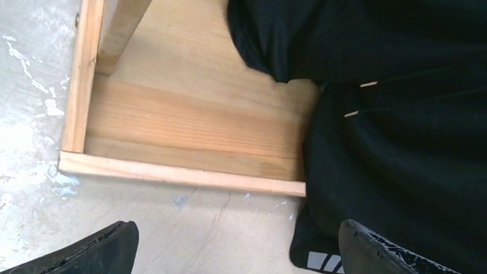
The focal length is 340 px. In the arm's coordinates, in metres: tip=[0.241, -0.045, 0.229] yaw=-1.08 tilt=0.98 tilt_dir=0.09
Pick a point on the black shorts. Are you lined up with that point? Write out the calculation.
Black shorts: pixel (451, 136)
Where the gripper would land if lowered straight down: (132, 202)
Error right in the picture: about 0.182 m
Error up in the picture: about 0.056 m
Picture right, in the arm's axes = (cos(yaw), sin(yaw)) = (cos(-1.08), sin(-1.08)) = (0.471, -0.882)
Picture up, in the arm's axes = (-sin(yaw), cos(yaw)) = (0.882, 0.471)
Move = error right * picture right + error up * picture up = 0.182 * (0.471, -0.882) + 0.056 * (0.882, 0.471) = (0.135, -0.134) m
Goal = tip + move = (0.241, -0.045) + (0.135, -0.134) = (0.376, -0.179) m
Length of the move = sqrt(0.135^2 + (-0.134)^2) = 0.190 m
Lined up (within 0.02 m)? 0.190 >= 0.02, so no
